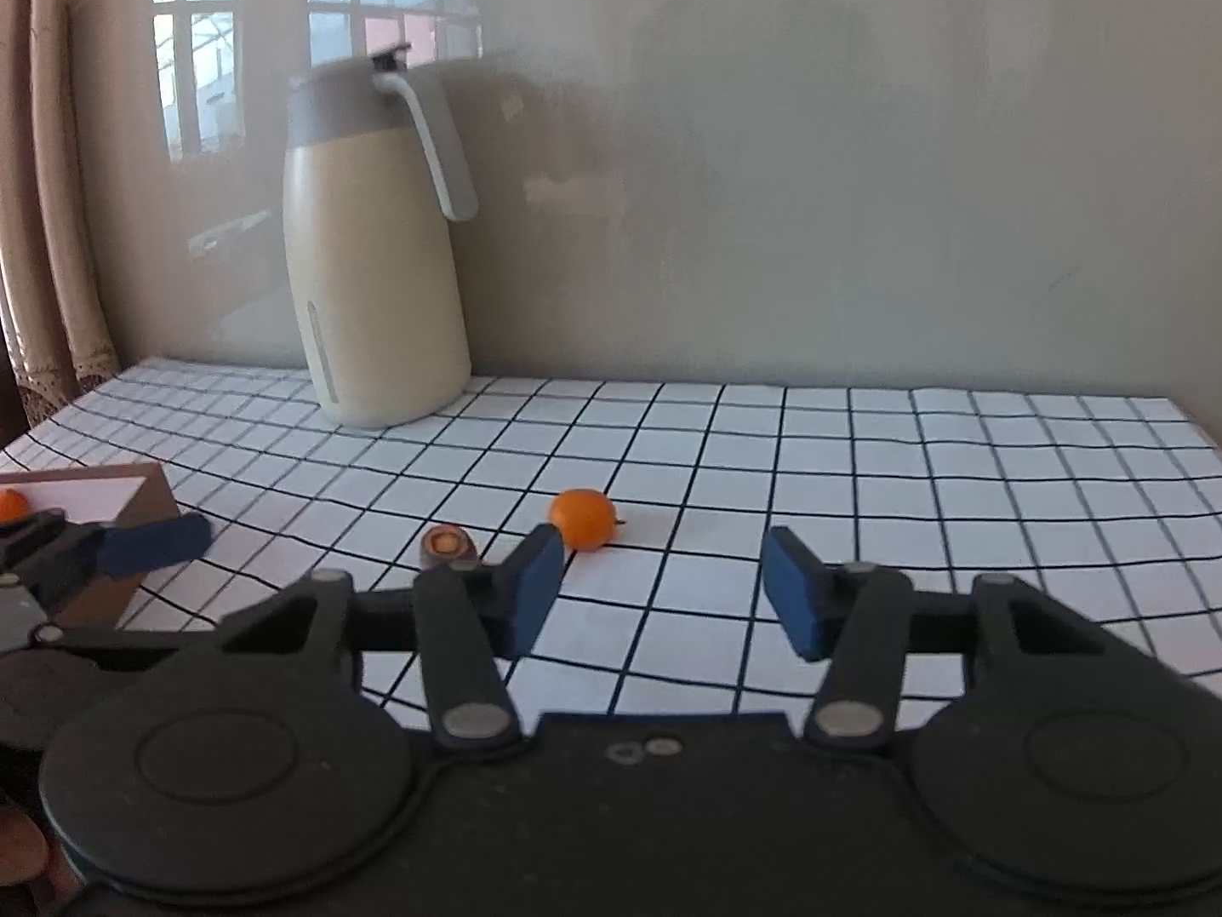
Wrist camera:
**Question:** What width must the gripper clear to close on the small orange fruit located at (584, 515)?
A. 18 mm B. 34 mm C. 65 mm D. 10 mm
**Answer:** B.

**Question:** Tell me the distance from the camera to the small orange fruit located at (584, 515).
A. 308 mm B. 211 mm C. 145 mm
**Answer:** A.

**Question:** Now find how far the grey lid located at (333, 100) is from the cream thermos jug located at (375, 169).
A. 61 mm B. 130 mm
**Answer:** A.

